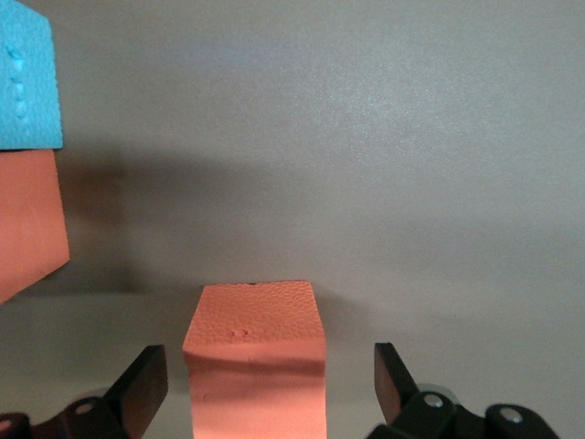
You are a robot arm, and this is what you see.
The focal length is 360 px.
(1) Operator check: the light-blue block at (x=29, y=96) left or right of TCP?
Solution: left
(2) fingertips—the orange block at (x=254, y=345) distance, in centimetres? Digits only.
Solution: 2.2
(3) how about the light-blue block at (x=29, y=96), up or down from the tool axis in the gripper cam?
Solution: up
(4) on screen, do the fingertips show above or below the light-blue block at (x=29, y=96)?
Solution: below
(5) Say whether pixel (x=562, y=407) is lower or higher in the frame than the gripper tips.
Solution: lower
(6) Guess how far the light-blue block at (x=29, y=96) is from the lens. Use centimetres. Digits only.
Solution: 15.3
